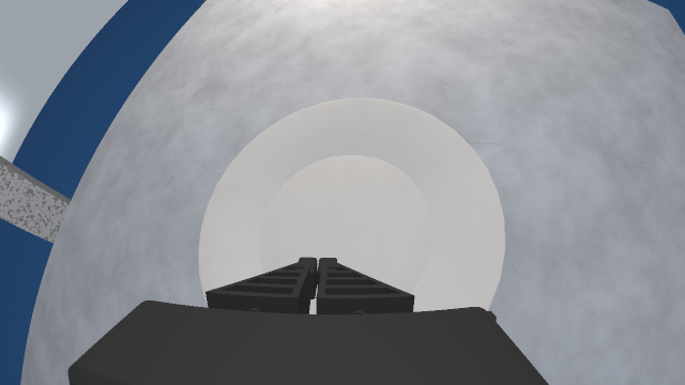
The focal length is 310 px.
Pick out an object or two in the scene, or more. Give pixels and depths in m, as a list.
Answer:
- plate [360,204]: 0.263 m

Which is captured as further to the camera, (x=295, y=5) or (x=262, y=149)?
(x=295, y=5)

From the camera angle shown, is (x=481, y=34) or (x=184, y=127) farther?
(x=184, y=127)

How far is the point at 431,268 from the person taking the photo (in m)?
0.23

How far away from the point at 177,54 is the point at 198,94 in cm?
16.8

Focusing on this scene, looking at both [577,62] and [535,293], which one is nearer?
[535,293]

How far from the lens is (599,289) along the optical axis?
0.18 metres

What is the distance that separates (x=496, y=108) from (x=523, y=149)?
52 mm

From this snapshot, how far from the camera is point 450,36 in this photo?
0.33 m

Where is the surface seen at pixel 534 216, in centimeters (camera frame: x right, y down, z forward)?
(16.0, 2.0, 22.6)

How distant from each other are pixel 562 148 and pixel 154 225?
437 mm

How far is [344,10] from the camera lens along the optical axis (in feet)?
1.32

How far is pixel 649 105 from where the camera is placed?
9.17 inches

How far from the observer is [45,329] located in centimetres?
29.1

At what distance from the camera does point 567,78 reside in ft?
0.90

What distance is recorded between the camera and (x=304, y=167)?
29.2 cm

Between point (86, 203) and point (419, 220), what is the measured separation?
474mm

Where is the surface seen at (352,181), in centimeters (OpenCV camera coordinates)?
(0.9, -1.0, 27.4)
